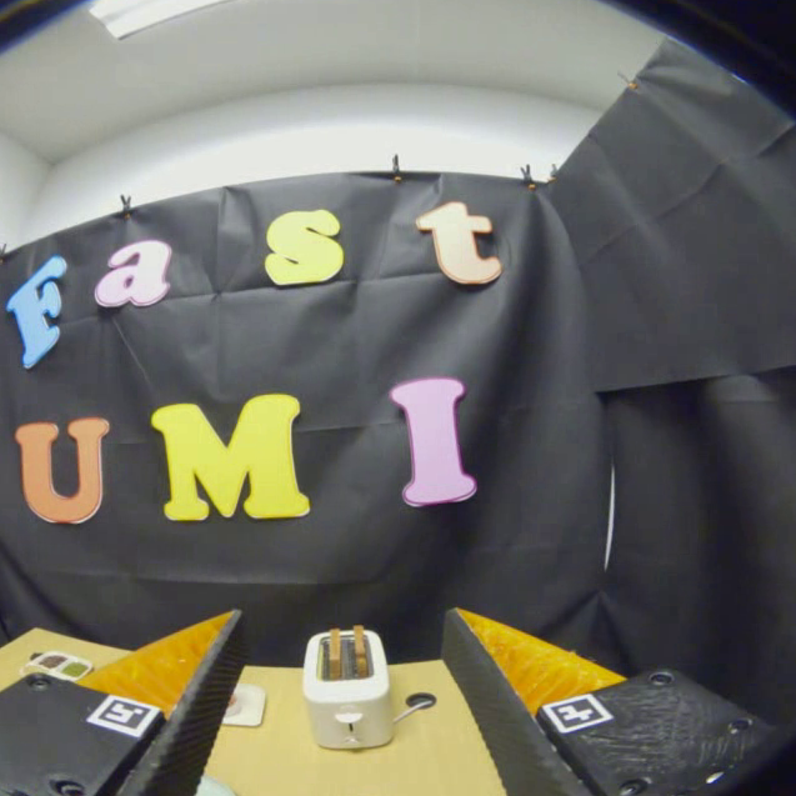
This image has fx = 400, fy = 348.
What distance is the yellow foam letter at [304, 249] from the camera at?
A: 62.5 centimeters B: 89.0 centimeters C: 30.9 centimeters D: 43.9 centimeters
B: 89.0 centimeters
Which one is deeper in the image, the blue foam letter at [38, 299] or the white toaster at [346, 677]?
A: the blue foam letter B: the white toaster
A: the blue foam letter
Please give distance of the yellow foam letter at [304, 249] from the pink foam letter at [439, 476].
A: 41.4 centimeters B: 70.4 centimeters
B: 70.4 centimeters
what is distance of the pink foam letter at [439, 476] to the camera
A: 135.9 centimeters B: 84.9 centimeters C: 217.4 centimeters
B: 84.9 centimeters
